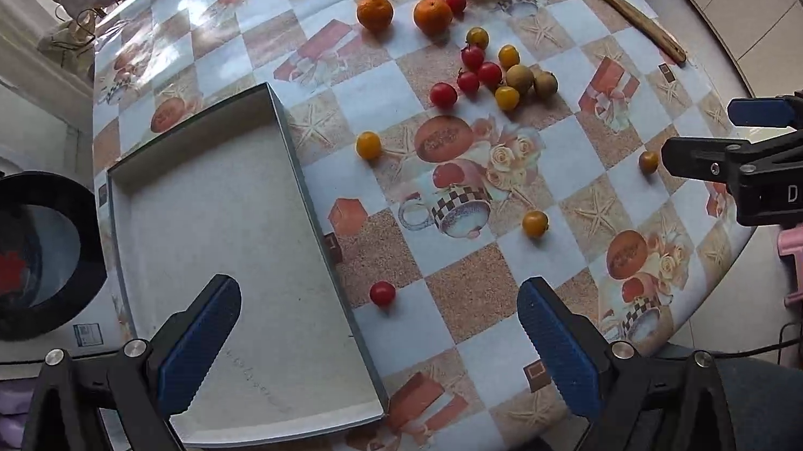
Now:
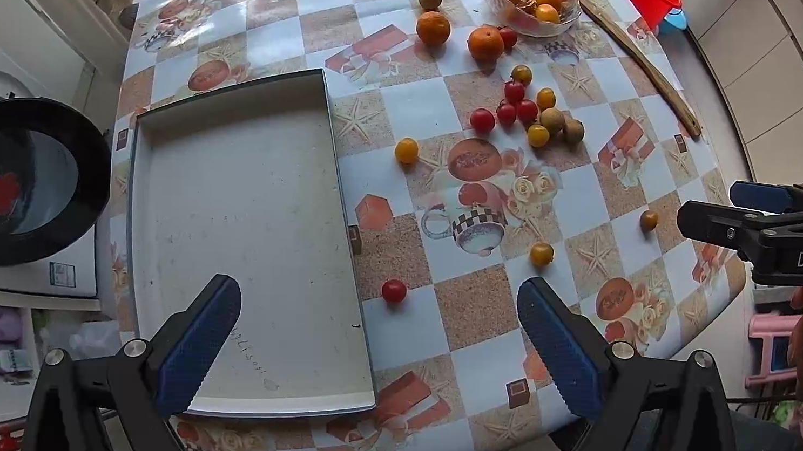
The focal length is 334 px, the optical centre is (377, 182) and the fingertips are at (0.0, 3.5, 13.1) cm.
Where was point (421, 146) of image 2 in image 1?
[383, 137]
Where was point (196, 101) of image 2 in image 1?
[157, 143]
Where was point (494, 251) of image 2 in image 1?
[483, 230]
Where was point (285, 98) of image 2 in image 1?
[238, 120]
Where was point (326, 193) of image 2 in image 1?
[296, 206]
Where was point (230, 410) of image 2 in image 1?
[252, 438]
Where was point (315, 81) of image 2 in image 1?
[262, 96]
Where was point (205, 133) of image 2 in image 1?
[173, 172]
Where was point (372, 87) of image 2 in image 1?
[323, 87]
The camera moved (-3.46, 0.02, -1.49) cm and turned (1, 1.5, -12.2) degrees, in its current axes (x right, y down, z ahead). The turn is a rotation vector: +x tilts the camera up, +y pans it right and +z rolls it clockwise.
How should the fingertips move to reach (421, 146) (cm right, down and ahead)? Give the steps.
Same point in image 1: (383, 137)
Lens distortion: small
With the camera's turn undone = (383, 137) rotated by (-1, -1.5, 12.2) degrees = (383, 144)
Disparity in x = 383 - 421 = -38 px
Pixels from centre = 383 - 377 = 6 px
Depth = (focal length · move right - pixels from centre · move ahead) / disparity = (334 · (-3.46) - 6 · (-1.49)) / (-38) = (-1155.64 - (-8.94)) / (-38) = -1146.7 / (-38) = 30.2 cm
Right of the camera = (x - centre x) · depth / focal length = (421 - 377) · 30.2 / 334 = 4.0 cm
Down from the camera = (y - centre y) · depth / focal length = (146 - 182) · 30.2 / 334 = -3.3 cm
Offset = (right, down, depth) - fingertips = (4.0, -3.3, 30.2) - (0.0, 3.5, 13.1) = (4.0, -6.8, 17.1) cm
Between the fingers? no
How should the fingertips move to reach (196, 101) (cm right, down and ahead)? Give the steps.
Same point in image 1: (157, 143)
Lens distortion: too large to triangulate
Depth ≈ 28.9 cm
Right of the camera ≈ -17.9 cm
Down from the camera ≈ -8.0 cm
Offset = (right, down, depth) - fingertips = (-17.9, -8.0, 28.9) - (0.0, 3.5, 13.1) = (-17.9, -11.5, 15.8) cm
Between the fingers? no
